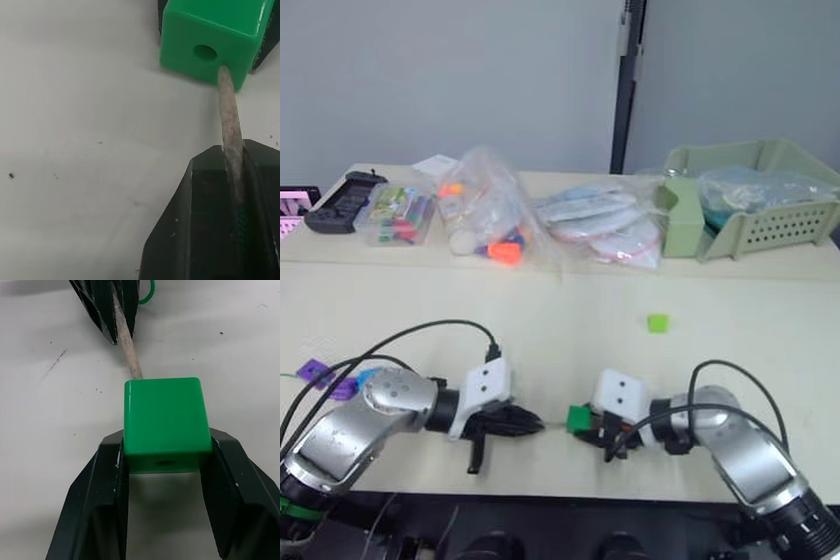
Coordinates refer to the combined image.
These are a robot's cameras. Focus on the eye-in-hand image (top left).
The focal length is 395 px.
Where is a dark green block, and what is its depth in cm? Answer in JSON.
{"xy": [221, 17], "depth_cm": 11.3}
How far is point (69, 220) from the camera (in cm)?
10.7
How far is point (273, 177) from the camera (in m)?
0.07
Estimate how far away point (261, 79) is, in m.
0.14
